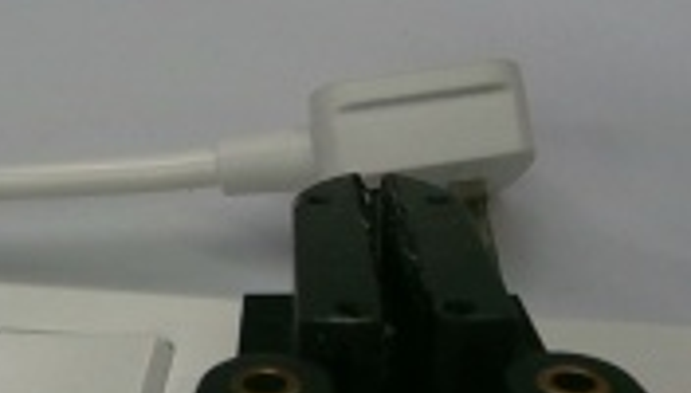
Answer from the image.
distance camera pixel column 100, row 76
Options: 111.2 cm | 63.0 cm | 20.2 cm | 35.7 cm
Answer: 20.2 cm
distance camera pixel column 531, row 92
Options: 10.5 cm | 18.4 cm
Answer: 18.4 cm
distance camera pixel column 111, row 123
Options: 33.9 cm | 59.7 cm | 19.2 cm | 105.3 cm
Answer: 19.2 cm
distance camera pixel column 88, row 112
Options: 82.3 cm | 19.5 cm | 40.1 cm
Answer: 19.5 cm
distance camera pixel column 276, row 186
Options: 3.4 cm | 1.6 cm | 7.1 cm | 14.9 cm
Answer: 14.9 cm
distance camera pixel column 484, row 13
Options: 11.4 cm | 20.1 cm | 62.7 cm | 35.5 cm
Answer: 20.1 cm
